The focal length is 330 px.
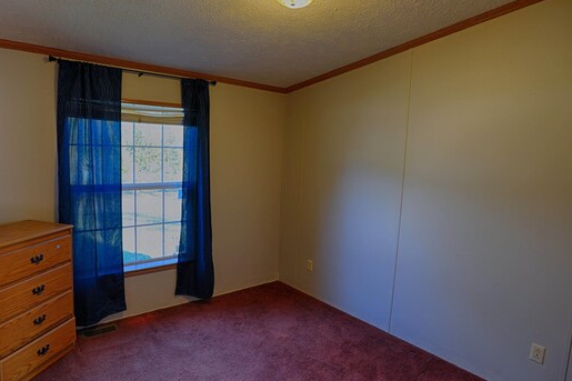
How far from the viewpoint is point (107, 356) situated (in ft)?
7.27

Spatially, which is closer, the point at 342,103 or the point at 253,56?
the point at 253,56

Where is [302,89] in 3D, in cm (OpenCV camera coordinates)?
(16, -106, 345)

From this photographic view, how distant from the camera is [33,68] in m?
2.22

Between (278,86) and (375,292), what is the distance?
7.41ft

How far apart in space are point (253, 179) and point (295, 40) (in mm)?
1593

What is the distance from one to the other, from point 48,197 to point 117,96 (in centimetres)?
94

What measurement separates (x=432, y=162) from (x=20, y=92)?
2.97 meters

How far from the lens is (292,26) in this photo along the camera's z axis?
205cm

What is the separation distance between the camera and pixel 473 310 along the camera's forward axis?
2242 millimetres

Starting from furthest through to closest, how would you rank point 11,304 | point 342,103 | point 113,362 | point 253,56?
point 342,103, point 253,56, point 113,362, point 11,304

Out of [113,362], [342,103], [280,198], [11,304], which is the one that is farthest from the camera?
[280,198]

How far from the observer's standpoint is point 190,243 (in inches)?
120

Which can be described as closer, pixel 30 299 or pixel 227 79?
pixel 30 299

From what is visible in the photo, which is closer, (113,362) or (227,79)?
(113,362)

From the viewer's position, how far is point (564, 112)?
1856 millimetres

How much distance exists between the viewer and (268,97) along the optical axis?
354 centimetres

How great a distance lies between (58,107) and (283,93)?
2.19 meters

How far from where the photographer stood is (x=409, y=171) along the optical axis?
2544 mm

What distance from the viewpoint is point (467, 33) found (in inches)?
86.5

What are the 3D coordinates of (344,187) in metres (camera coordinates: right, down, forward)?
(0.53, -0.03, 3.03)

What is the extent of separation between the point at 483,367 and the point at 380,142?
1694 mm

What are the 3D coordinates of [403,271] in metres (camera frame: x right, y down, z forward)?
(0.90, 0.63, 2.61)
